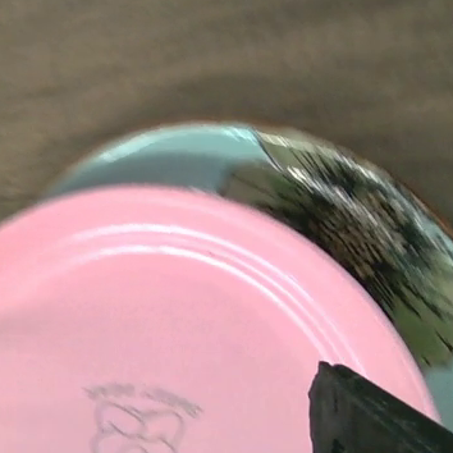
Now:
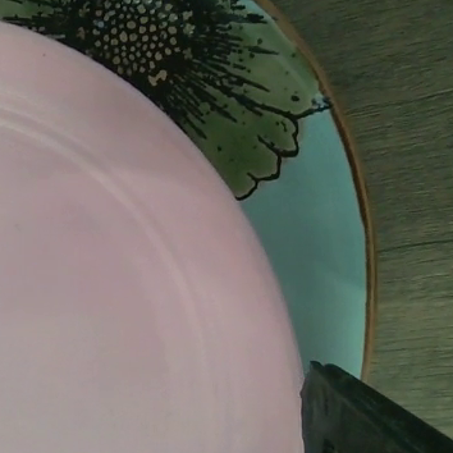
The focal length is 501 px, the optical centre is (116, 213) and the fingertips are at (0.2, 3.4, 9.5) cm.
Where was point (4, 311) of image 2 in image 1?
[214, 411]
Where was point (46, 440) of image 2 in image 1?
out of view
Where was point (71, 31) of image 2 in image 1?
[304, 223]
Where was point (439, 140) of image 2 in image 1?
out of view
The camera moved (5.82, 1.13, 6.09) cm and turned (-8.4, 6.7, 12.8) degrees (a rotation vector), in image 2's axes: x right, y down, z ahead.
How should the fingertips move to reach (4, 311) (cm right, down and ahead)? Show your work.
In image 1: (214, 411)
Lens distortion: small
With the camera's turn undone = (214, 411) rotated by (8.4, -6.7, -12.8) degrees = (183, 309)
Shift in x = 183 − 4 = 179 px
Pixels from centre = 183 − 116 = 67 px
Depth = (focal length × move right − pixels from centre × move ahead) ÷ shift = (501 × 5.82 − 67 × 6.09) ÷ 179 = (2915.82 − 408.03) ÷ 179 = 2507.79 ÷ 179 = 14.0 cm
Right of the camera = (x − centre x) × depth ÷ focal length = (4 − 116) × 14.0 ÷ 501 = -3.1 cm
Down from the camera = (y − centre y) × depth ÷ focal length = (311 − 213) × 14.0 ÷ 501 = 2.7 cm
Offset = (right, down, depth) − fingertips = (-3.1, 2.7, 14.0) − (0.2, 3.4, 9.5) = (-3.3, -0.7, 4.5) cm
Between the fingers? no
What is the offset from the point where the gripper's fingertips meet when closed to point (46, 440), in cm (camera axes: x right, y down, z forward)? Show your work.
In image 1: out of view, so can't triangulate
Depth by eye ≈ 13.4 cm
Right of the camera = (x − centre x) × depth ÷ focal length = (46 − 116) × 13.4 ÷ 501 = -1.9 cm
Down from the camera = (y − centre y) × depth ÷ focal length = (440 − 213) × 13.4 ÷ 501 = 6.1 cm
Offset = (right, down, depth) − fingertips = (-1.9, 6.1, 13.4) − (0.2, 3.4, 9.5) = (-2.1, 2.7, 3.9) cm
Between the fingers? no
